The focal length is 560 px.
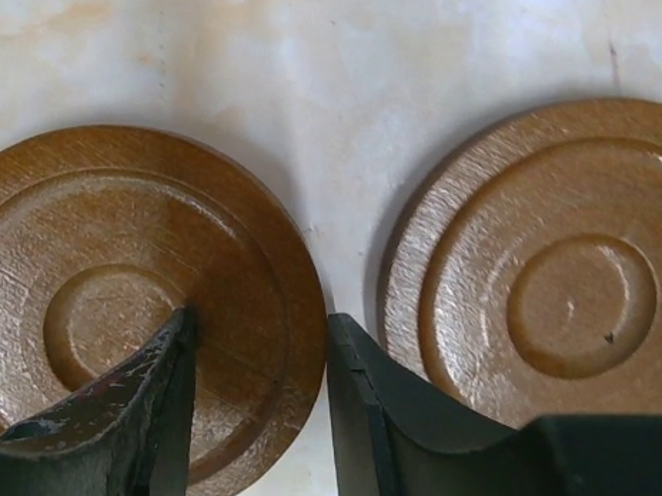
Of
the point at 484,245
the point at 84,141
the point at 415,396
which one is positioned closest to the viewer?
the point at 415,396

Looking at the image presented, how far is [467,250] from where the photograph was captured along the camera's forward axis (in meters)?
0.15

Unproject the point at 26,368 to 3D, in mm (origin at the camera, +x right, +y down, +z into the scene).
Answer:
(-81, 32, 142)

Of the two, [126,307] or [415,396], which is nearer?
[415,396]

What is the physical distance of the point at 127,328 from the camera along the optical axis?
0.14 metres

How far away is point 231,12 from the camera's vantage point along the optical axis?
139mm

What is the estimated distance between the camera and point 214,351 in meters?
0.15

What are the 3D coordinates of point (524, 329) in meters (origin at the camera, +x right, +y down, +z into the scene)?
(0.052, 0.022, 0.157)

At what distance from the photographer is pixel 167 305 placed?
144mm

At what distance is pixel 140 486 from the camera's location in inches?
3.14

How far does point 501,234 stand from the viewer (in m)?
0.15

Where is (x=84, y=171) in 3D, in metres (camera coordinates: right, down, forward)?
(-0.061, -0.019, 0.133)

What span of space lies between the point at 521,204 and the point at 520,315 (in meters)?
0.03

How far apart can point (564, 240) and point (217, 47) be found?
103 mm

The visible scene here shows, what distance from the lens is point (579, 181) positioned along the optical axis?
150mm

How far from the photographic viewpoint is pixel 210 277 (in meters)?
0.14

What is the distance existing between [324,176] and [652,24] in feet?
0.31

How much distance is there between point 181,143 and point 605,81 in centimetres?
11.2

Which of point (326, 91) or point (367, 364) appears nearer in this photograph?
point (367, 364)

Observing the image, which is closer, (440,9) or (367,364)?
(367,364)

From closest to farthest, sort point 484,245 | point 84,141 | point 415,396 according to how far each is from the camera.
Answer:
point 415,396 → point 84,141 → point 484,245

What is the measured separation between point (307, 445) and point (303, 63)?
0.11 meters

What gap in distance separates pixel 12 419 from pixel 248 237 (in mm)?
82
